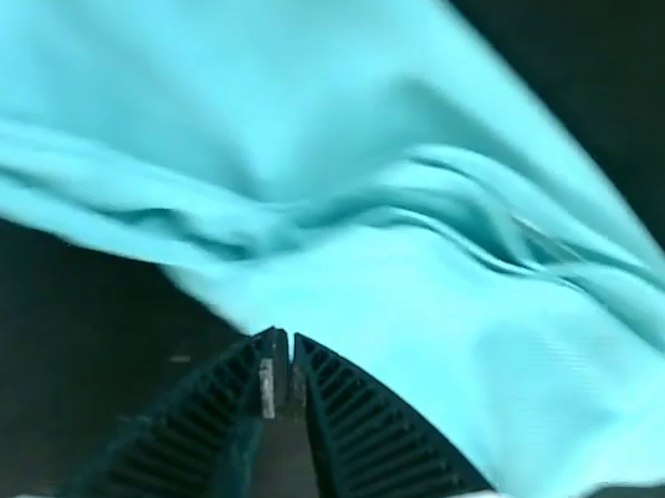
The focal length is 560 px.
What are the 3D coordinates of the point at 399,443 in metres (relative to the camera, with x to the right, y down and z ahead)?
(0.011, 0.033, 0.093)

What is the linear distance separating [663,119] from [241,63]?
0.431 ft

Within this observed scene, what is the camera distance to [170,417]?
0.319 feet

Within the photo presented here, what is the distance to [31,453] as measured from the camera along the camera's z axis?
0.214m

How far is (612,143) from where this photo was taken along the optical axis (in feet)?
0.591

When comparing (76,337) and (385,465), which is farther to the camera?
(76,337)

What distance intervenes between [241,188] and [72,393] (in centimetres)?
10.4

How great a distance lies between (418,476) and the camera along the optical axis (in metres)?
0.086

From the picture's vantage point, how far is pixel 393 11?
16.6cm

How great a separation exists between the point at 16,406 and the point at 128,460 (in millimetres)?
150

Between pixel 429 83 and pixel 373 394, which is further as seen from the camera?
pixel 429 83

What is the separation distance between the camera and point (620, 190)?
184 millimetres

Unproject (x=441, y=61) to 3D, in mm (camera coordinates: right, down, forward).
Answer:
(32, -56, 169)

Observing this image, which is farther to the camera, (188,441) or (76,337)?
(76,337)

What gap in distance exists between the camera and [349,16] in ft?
0.549

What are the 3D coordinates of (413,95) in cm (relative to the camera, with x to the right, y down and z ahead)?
(2.4, -4.6, 16.9)

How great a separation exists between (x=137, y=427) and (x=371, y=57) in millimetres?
122

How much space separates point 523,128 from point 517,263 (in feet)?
0.134

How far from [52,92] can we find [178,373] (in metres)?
0.101

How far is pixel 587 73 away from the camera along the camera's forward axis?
174 millimetres

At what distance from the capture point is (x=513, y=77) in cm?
17.3
